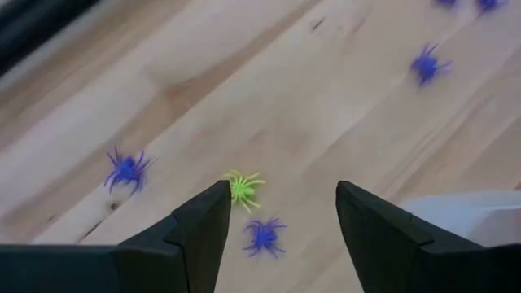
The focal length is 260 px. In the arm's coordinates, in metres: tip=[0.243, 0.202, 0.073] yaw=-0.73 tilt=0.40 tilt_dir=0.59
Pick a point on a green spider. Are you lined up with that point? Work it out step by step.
Green spider: at (242, 184)
Going straight down, the gripper lands at: (265, 179)
Gap right in the image: about -0.016 m
Gap up in the image: about -0.003 m
Image right, in the arm's axes = (cos(yaw), sin(yaw)) = (cos(-0.73), sin(-0.73)) = (0.745, -0.667)
Image up, in the arm's axes = (-sin(yaw), cos(yaw)) = (0.667, 0.745)
Move = gap right * image right + gap up * image up = -0.016 * (0.745, -0.667) + (-0.003) * (0.667, 0.745) = (-0.014, 0.008) m
New position = tip + move = (0.243, 0.202) + (-0.014, 0.008) = (0.229, 0.210) m
Distance to move = sqrt((-0.014)^2 + 0.008^2) = 0.016 m
Lined up (within 0.02 m)? 0.016 < 0.02, so yes
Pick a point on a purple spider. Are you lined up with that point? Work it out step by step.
Purple spider: at (127, 172)
Going straight down, the gripper lands at: (265, 179)
Gap right in the image: about -0.095 m
Gap up in the image: about 0.007 m
Image right, in the arm's axes = (cos(yaw), sin(yaw)) = (cos(-0.73), sin(-0.73)) = (0.745, -0.667)
Image up, in the arm's axes = (-sin(yaw), cos(yaw)) = (0.667, 0.745)
Move = gap right * image right + gap up * image up = -0.095 * (0.745, -0.667) + 0.007 * (0.667, 0.745) = (-0.066, 0.069) m
New position = tip + move = (0.243, 0.202) + (-0.066, 0.069) = (0.177, 0.271) m
Distance to move = sqrt((-0.066)^2 + 0.069^2) = 0.095 m
Lined up (within 0.02 m)? 0.095 >= 0.02, so no
